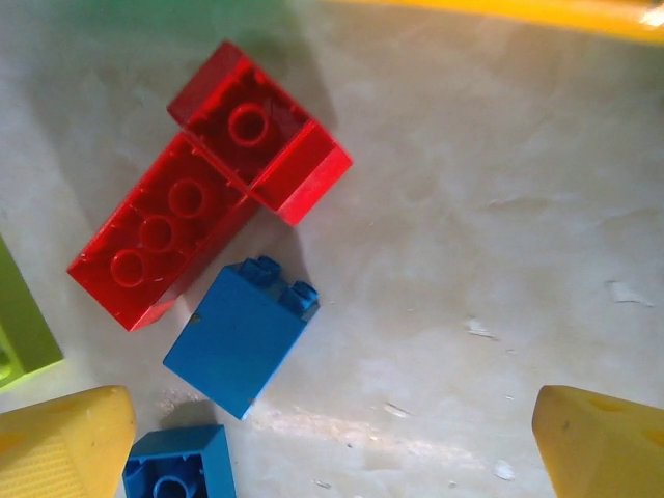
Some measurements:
If a visual-servo error is the yellow-green brick located at (x=28, y=347)'s pixel position minus the red lego located at (x=256, y=135)'s, does the x part of that error point right or left?
A. right
B. left
B. left
To blur out the yellow-green brick located at (x=28, y=347) for privacy, which half of the image should I blur, left or right?
A. right
B. left
B. left
Sweeping upward from the bottom border of the picture, would the blue lego located at (x=250, y=319) be reached before the red lego located at (x=256, y=135)?
A. no
B. yes
B. yes
